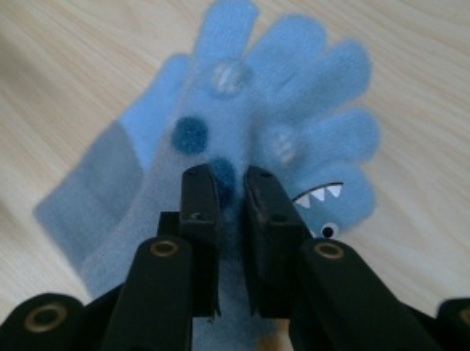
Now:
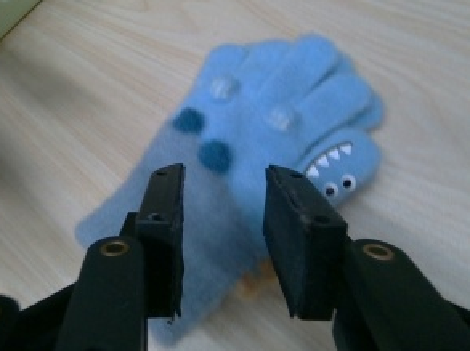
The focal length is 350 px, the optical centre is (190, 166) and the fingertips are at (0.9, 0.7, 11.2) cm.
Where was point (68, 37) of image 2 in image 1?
[14, 12]
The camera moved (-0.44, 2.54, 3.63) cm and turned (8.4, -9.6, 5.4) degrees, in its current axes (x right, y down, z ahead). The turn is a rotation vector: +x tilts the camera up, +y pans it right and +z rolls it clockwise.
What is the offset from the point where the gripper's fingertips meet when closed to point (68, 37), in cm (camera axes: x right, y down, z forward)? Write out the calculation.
Same point in image 1: (14, 12)
Lens distortion: small
Without the rotation = (14, 12) rotated by (-8.4, 9.6, -5.4) degrees = (79, 90)
Shift in y = 90 - 37 = 53 px
Pixels from centre = 90 - 166 = -76 px
Depth = (focal length * move down - pixels from centre * move ahead) / shift = (350 * 2.54 - (-76) * 3.63) / 53 = (889 - (-275.88)) / 53 = 1164.88 / 53 = 22.0 cm
Right of the camera = (x - centre x) * depth / focal length = (68 - 190) * 22.0 / 350 = -7.7 cm
Down from the camera = (y - centre y) * depth / focal length = (37 - 166) * 22.0 / 350 = -8.1 cm
From the fingertips = (right, down, depth) - fingertips = (-7.7, -8.1, 22.0) - (0.9, 0.7, 11.2) = (-8.6, -8.8, 10.8) cm
Between the fingers? no
